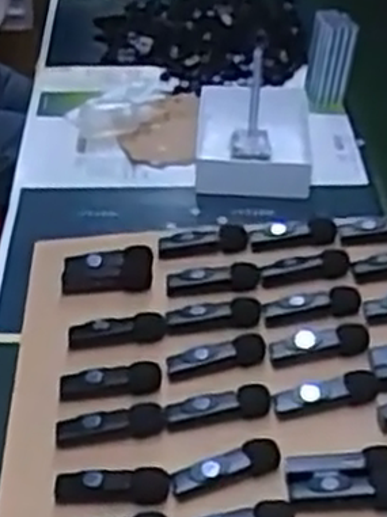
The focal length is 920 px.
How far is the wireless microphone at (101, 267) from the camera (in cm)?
67.4
